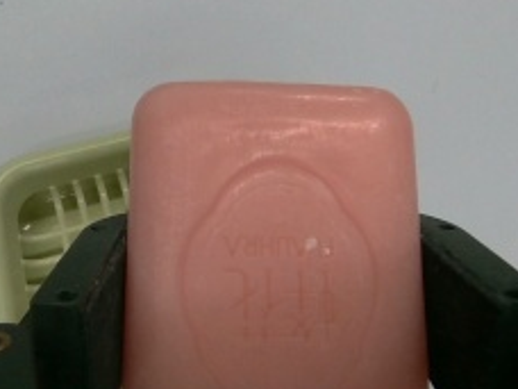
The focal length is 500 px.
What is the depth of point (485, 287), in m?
0.072
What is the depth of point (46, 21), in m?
0.237
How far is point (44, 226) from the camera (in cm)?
18.7
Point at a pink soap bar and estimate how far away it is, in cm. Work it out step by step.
Location: (273, 378)
Edge pixels: (128, 287), (421, 287)
Apparent size = 421 - 128 = 293 px
Physical size ≈ 4.9 cm
Distance = focal length * physical size / apparent size = 500 * 4.9 / 293 = 8.4 cm
